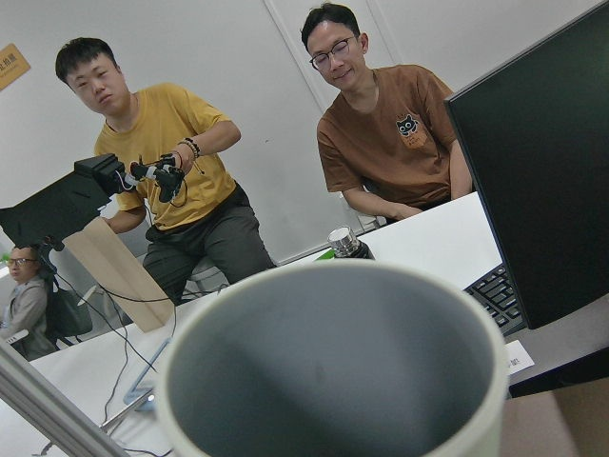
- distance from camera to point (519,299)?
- About 51.1 cm from the camera.
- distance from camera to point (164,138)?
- About 158.8 cm from the camera.
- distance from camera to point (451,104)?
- About 39.4 cm from the camera.
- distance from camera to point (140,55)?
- About 214.1 cm from the camera.
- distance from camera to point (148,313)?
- About 138.4 cm from the camera.
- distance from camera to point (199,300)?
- About 142.2 cm from the camera.
